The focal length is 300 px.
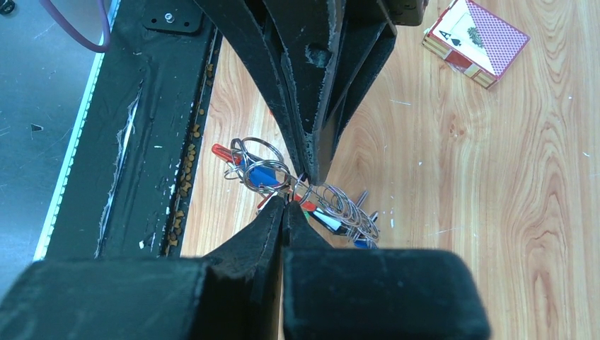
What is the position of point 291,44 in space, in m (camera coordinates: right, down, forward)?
(-0.002, -0.037, 0.091)

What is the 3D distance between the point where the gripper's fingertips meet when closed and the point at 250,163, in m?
0.042

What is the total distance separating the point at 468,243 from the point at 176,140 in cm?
32.5

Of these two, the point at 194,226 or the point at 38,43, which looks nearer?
the point at 194,226

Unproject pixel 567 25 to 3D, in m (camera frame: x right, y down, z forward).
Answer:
(0.313, -0.165, 0.348)

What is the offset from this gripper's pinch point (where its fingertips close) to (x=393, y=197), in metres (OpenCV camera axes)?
(0.106, 0.012, 0.166)

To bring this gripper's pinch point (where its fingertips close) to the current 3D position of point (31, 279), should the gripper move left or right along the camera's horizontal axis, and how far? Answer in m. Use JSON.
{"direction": "left", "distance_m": 0.023}

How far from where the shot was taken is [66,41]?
0.360 meters

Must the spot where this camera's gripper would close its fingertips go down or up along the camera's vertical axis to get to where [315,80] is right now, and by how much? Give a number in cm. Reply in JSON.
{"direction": "up", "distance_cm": 4.7}

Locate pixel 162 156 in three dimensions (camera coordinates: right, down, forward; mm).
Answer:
(-147, -13, 332)

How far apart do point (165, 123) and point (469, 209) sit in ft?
1.109

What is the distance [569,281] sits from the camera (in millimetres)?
293

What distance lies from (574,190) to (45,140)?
570 mm

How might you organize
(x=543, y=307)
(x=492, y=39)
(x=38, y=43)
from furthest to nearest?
(x=38, y=43)
(x=492, y=39)
(x=543, y=307)

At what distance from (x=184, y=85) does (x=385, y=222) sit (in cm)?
26.9

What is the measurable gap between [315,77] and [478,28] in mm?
323

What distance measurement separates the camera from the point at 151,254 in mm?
311

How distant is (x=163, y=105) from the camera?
0.343 metres

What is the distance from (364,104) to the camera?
0.336 meters

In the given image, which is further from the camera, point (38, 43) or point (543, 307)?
point (38, 43)

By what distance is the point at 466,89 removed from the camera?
0.336 meters

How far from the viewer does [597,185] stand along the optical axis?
12.24 inches

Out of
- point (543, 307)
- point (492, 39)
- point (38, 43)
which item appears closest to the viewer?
point (543, 307)

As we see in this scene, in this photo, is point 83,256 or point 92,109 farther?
point 92,109

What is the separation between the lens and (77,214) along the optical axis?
317mm

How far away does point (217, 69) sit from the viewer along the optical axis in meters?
0.351

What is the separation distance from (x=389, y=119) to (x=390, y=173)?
0.060 metres
